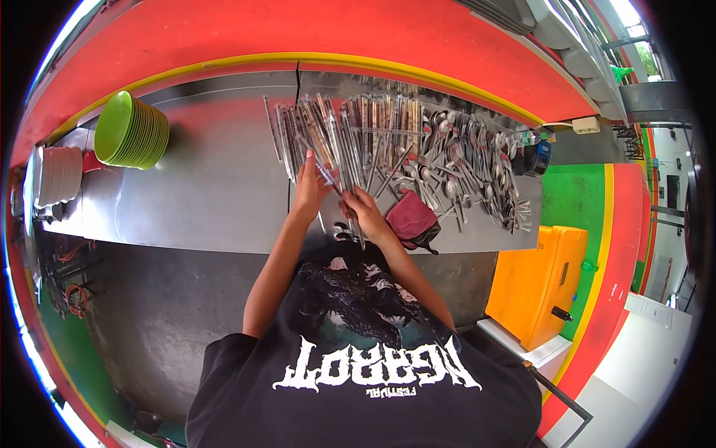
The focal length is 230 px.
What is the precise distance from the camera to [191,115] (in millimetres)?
519

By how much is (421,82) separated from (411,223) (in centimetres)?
42.2

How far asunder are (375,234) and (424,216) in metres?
0.223

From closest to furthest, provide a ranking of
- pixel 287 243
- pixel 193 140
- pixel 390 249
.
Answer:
pixel 287 243, pixel 390 249, pixel 193 140

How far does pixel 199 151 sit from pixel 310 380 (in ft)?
2.158

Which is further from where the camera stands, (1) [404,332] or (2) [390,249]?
(2) [390,249]

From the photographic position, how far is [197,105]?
513 mm

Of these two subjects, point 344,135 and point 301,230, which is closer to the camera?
point 301,230

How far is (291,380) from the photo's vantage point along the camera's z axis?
0.184 meters

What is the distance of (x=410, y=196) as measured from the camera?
61.6 centimetres

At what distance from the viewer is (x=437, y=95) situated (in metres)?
0.606

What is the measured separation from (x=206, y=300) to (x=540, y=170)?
6.655ft

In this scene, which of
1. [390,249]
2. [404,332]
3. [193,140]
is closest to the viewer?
[404,332]

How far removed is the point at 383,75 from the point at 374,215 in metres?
0.415

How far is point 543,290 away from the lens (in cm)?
113.5

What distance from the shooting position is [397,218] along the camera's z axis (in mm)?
613

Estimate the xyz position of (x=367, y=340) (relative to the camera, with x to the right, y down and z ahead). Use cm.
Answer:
(1.4, 13.7, 24.7)

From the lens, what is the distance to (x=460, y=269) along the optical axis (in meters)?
1.691

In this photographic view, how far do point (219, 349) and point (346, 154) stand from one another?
0.519m

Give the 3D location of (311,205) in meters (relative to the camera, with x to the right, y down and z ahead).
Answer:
(-0.082, -0.036, 0.415)

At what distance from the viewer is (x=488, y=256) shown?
5.740 ft

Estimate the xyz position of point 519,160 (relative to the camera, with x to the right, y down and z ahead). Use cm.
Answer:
(64.3, -25.0, 69.9)
